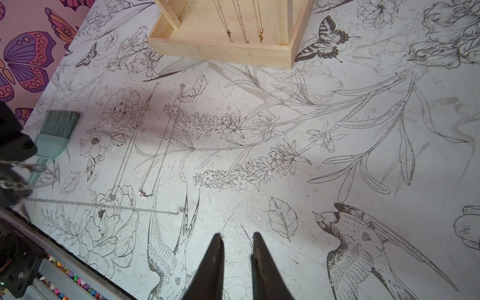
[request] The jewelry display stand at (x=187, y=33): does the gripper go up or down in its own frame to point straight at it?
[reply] up
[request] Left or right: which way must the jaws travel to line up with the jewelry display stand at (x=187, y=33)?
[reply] left
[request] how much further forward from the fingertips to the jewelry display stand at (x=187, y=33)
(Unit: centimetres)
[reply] around 37.5 centimetres
